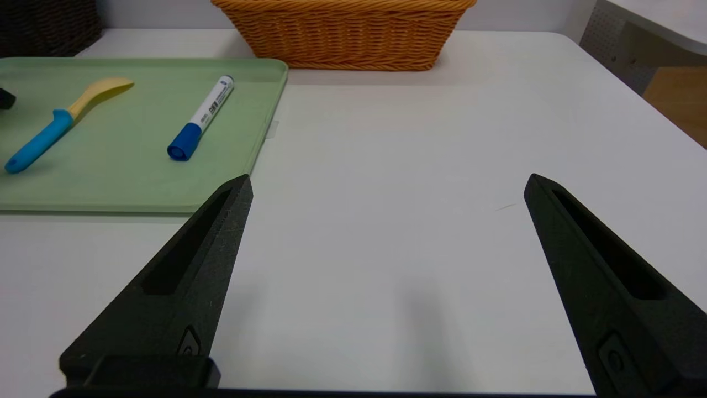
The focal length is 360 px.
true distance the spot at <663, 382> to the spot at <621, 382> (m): 0.011
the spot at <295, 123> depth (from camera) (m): 0.357
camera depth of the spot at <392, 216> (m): 0.262
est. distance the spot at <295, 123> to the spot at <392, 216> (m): 0.156
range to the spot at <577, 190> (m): 0.284
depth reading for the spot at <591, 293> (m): 0.081
